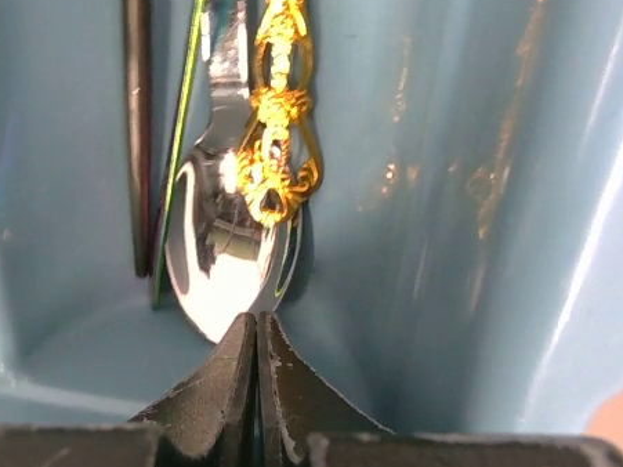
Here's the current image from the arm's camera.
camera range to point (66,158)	13.9 cm
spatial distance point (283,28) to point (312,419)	10.0 cm
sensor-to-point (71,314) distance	15.3 cm
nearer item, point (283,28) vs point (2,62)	Point (2,62)
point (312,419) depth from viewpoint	7.8 cm
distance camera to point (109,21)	13.9 cm
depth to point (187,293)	16.2 cm
